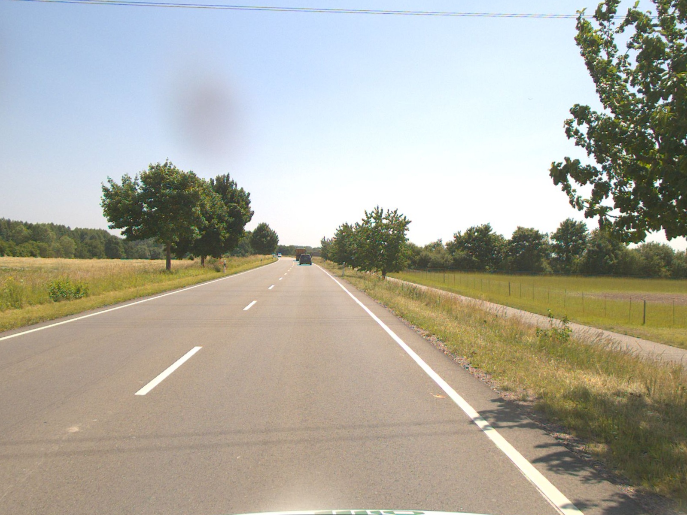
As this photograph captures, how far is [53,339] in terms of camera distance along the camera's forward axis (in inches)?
482

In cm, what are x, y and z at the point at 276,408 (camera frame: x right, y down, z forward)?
(-68, 144, 696)

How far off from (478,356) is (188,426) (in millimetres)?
5815

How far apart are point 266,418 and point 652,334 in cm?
2070

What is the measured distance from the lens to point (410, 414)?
22.2 feet

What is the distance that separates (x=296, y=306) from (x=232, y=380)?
12427mm

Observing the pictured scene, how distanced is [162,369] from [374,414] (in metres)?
3.67

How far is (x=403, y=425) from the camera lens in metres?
6.33

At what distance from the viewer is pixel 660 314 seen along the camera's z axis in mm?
34322

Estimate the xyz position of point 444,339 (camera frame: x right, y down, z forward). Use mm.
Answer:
(1917, 1480, 13181)

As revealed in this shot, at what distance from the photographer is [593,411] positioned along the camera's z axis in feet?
23.4

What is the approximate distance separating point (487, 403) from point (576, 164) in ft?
10.2

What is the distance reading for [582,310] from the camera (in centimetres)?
3572

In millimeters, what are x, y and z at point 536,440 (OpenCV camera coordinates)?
(1644, 1490, 5962)

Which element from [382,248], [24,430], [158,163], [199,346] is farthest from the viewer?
[382,248]

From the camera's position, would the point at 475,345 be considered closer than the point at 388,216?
Yes

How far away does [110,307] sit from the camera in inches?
780

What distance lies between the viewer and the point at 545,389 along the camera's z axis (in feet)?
27.2

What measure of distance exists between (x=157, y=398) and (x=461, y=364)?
14.6 feet

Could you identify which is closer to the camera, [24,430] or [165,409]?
[24,430]

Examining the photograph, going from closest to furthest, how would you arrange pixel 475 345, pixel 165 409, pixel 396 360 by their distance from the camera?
pixel 165 409 < pixel 396 360 < pixel 475 345

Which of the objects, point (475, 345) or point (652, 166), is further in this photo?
point (475, 345)

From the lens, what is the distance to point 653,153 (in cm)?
787
